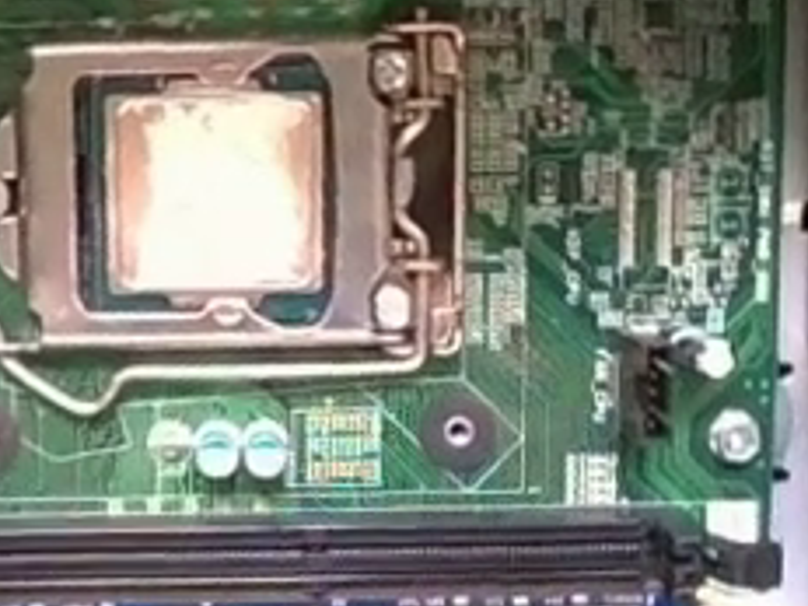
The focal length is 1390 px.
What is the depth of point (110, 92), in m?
0.207
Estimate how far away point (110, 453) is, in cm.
21.7
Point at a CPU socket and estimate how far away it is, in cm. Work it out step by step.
Position in the image: (187, 197)
Opposite edges: (207, 44), (226, 376)
Size in the image = √((226 − 207)² + (376 − 44)²) = 333 px
Physical size ≈ 5.0 cm
Depth = focal length × physical size / size in the image = 1390 × 5.0 / 333 = 20.9 cm
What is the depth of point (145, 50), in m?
0.207
